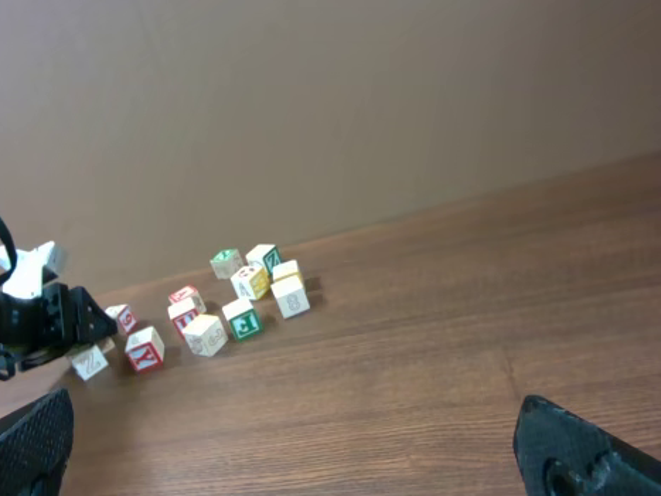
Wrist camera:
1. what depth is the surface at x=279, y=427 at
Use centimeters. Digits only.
35.0
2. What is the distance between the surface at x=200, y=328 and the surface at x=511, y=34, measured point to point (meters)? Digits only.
0.466
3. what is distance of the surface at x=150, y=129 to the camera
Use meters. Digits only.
0.583
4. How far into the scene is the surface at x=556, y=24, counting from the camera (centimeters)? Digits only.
52.0
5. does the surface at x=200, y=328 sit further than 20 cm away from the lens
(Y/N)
Y
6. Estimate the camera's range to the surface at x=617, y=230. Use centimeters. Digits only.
45.9
